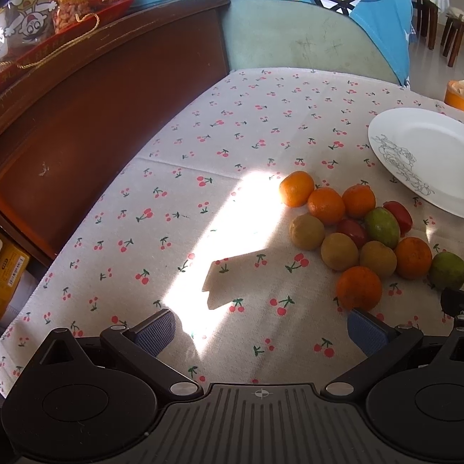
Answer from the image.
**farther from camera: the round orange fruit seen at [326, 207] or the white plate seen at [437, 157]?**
The white plate.

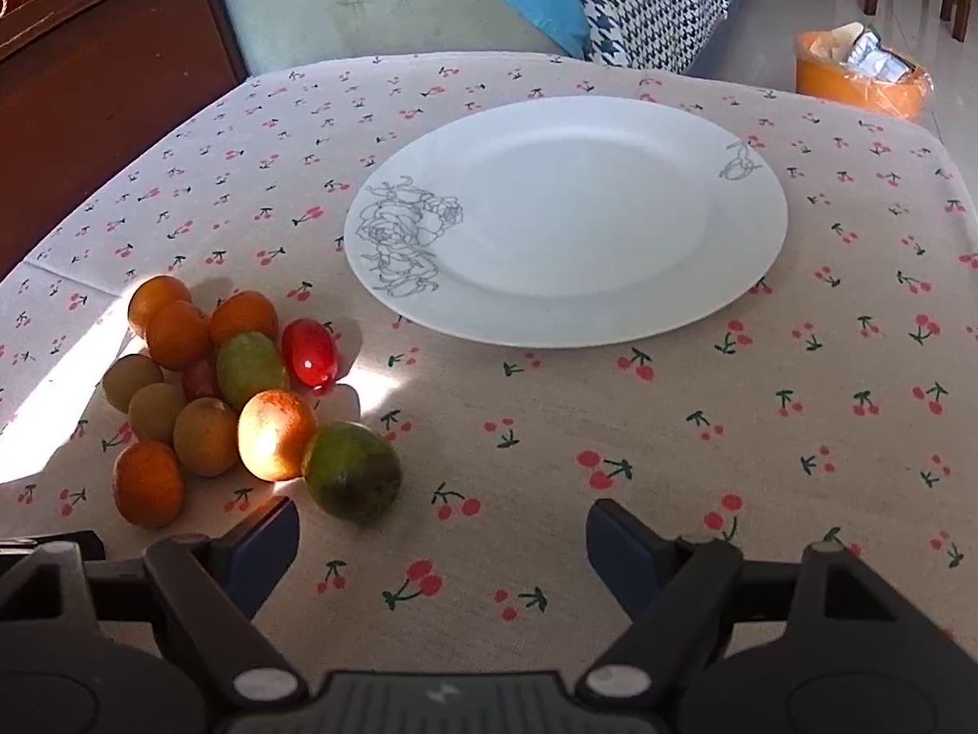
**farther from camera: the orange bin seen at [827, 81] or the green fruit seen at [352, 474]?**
The orange bin.

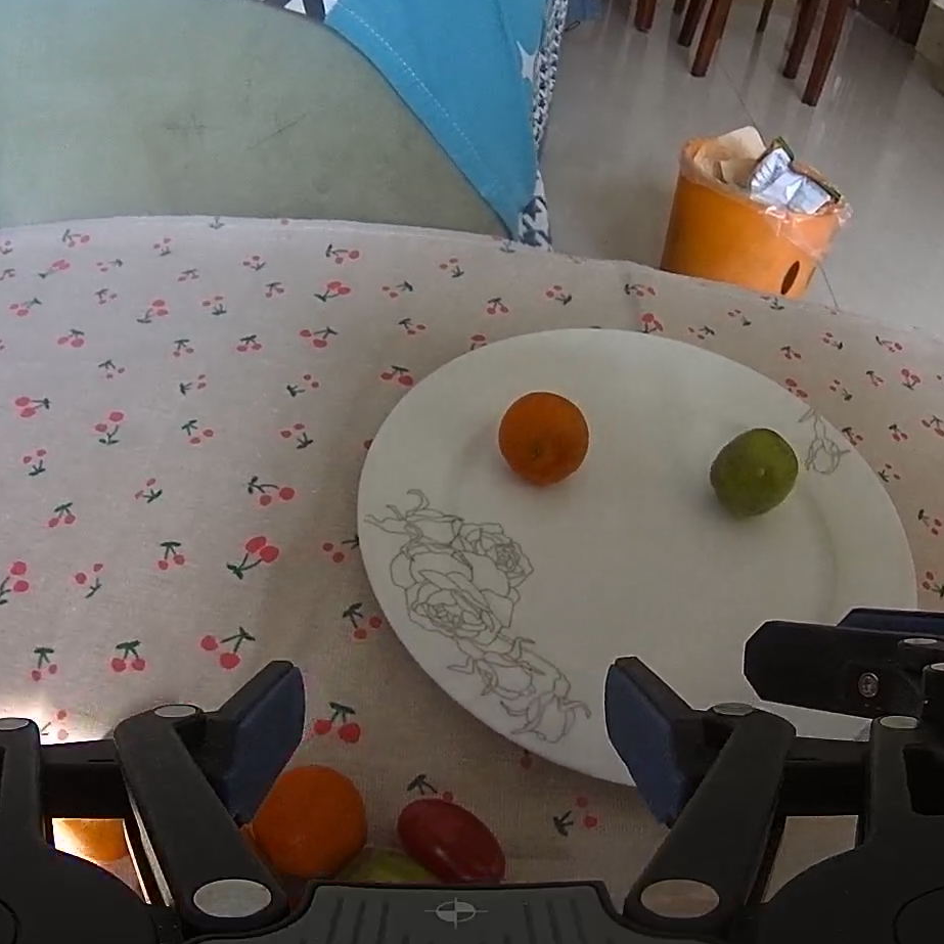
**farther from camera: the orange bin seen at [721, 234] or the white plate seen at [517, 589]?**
The orange bin.

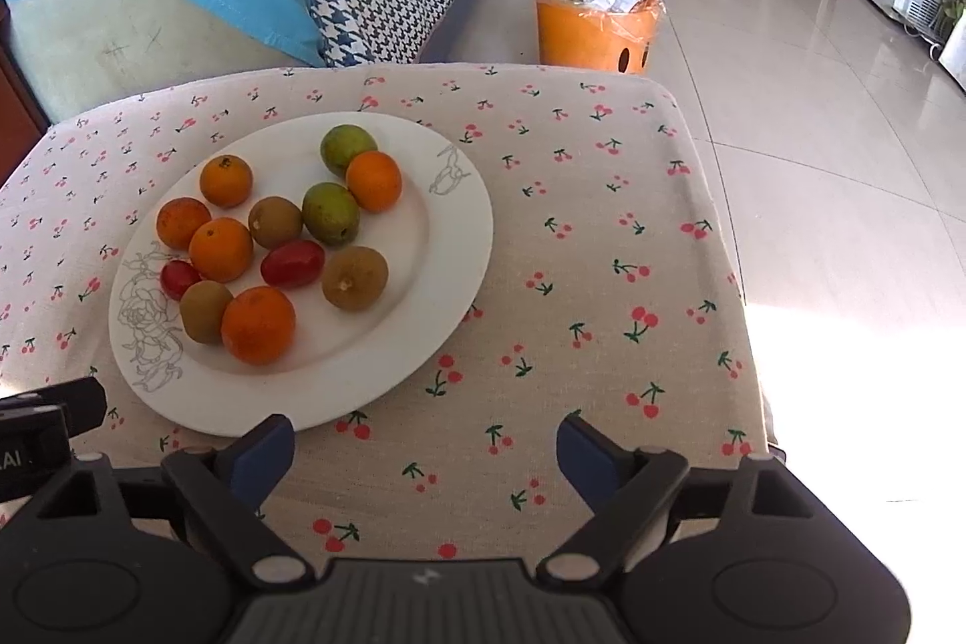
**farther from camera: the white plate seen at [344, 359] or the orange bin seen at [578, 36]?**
The orange bin.

